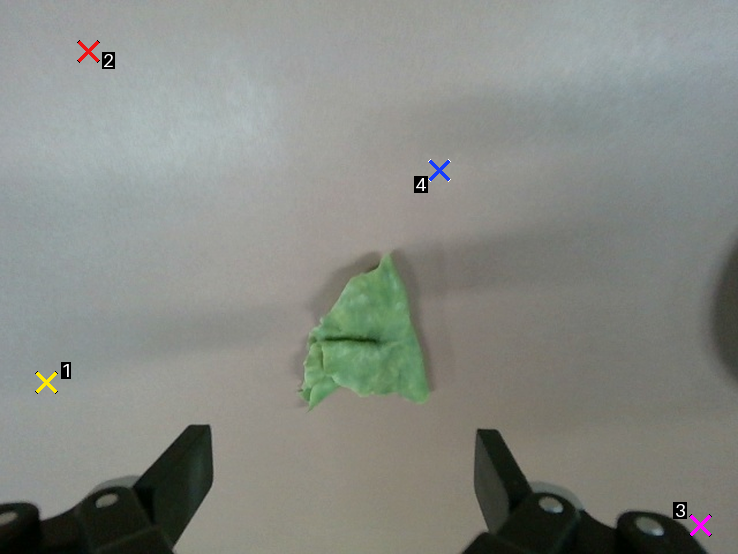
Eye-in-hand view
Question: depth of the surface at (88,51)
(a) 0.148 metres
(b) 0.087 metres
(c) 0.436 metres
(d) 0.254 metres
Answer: (d) 0.254 metres

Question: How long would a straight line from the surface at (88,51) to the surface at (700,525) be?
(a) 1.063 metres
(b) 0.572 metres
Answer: (b) 0.572 metres

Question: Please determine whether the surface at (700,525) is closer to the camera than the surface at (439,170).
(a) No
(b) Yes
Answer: (a) No

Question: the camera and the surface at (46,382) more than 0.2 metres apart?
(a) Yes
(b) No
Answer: (a) Yes

